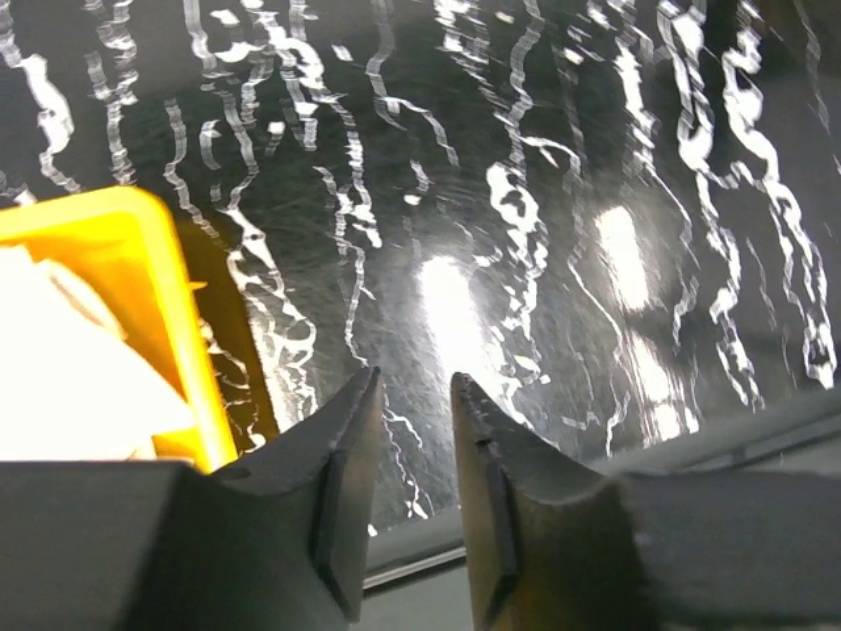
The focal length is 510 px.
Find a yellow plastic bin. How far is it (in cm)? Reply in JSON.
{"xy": [118, 250], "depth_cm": 29.0}
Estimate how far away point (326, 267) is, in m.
0.311
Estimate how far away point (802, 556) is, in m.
0.031
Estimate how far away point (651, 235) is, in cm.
33.3
